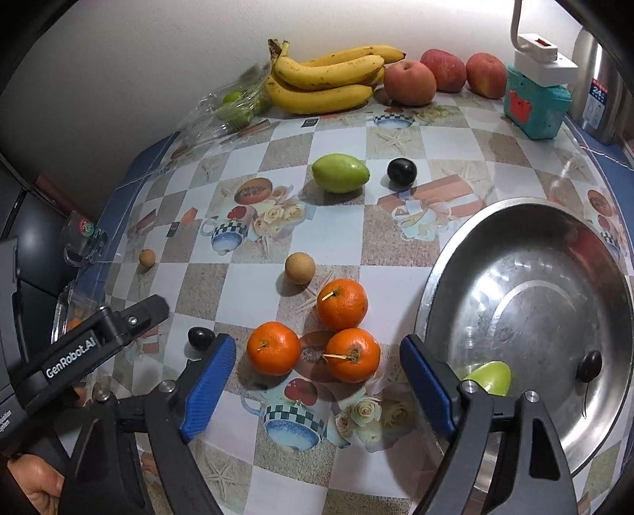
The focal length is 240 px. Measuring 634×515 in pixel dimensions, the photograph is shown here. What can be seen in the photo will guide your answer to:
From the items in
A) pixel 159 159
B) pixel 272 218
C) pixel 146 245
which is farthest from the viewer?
pixel 159 159

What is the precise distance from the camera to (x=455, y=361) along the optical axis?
0.146 m

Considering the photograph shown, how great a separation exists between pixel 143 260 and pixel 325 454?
1.043 feet

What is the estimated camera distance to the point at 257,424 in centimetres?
17.1

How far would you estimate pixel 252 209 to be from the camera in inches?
10.36

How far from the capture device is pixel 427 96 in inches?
9.12

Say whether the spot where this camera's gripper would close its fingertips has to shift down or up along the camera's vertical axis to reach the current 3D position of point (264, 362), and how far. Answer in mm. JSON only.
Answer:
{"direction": "down", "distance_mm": 26}

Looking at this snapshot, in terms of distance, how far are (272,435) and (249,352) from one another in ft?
0.249

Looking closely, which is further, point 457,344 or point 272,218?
point 272,218

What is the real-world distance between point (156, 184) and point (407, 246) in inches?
17.91

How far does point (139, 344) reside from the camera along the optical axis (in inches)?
9.65

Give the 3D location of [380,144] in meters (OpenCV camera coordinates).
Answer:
(0.074, -0.146, 0.243)

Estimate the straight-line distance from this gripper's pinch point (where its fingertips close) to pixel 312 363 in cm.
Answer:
6.1

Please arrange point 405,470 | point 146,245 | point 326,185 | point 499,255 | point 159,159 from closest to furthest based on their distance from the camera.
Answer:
1. point 405,470
2. point 499,255
3. point 326,185
4. point 146,245
5. point 159,159

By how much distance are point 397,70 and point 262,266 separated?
300mm

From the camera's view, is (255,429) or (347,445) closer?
(347,445)

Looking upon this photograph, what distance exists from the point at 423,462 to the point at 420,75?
401 mm

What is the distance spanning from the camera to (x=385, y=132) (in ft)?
0.814

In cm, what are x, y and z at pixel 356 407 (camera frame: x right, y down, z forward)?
(3.0, 9.8, 15.7)

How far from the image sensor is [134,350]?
24.6 centimetres

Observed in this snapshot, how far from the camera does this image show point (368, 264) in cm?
19.7

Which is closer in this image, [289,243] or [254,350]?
[254,350]

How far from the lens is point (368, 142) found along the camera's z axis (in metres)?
0.249

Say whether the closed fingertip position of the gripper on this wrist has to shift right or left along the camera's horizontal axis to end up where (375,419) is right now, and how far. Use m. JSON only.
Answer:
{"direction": "right", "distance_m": 0.042}

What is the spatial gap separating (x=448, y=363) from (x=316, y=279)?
12.6 cm

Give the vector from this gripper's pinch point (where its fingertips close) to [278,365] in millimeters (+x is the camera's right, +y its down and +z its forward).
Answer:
(-27, 28, 31)

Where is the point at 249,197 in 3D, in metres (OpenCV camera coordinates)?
(-0.079, -0.090, 0.273)
